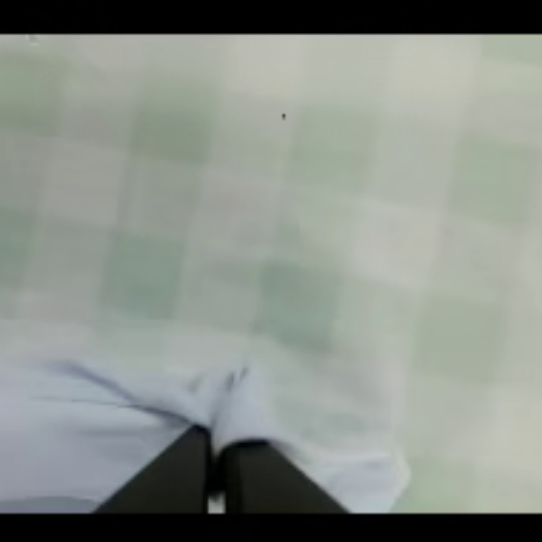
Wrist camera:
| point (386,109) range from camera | 334mm |
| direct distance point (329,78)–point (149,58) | 90mm |
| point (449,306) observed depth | 328mm |
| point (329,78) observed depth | 334mm |
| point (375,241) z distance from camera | 330mm |
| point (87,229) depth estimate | 327mm |
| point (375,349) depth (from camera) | 325mm |
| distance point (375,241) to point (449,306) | 48mm |
